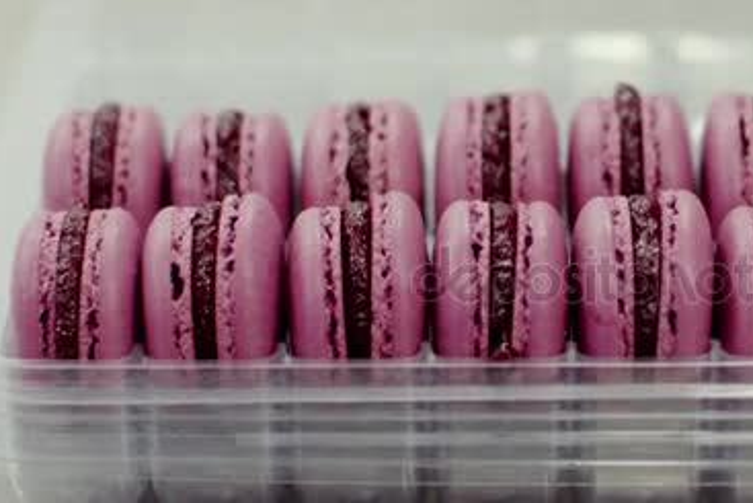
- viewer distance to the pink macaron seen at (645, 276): 62.0 cm
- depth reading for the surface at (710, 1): 81.1 cm
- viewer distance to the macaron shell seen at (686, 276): 62.0 cm
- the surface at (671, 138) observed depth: 67.3 cm
